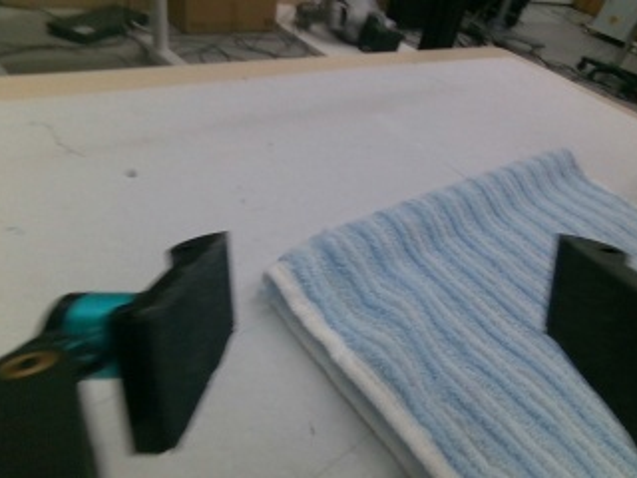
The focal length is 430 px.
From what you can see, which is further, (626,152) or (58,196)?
(626,152)

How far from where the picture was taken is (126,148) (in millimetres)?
246

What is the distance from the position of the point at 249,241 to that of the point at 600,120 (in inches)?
16.56

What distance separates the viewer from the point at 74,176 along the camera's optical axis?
22.0 centimetres

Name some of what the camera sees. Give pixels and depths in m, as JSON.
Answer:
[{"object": "towel", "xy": [482, 299], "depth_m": 0.202}]

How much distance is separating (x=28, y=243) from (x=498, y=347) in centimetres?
20.1

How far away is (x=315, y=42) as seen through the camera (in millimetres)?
2330

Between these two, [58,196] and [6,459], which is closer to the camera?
[6,459]

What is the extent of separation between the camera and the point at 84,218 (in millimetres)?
199

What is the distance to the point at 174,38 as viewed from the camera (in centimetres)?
202.6

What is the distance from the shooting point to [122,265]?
0.183 m

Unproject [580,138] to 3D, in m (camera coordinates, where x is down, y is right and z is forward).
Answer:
(-0.094, 0.244, 0.384)

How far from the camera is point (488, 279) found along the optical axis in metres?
0.215

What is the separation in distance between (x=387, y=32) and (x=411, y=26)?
0.560 meters

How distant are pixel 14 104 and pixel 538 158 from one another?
331 mm

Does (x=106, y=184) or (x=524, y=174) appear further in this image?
(x=524, y=174)

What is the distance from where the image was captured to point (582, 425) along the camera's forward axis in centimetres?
15.9

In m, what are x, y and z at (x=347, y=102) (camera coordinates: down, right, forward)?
(-0.109, 0.024, 0.346)
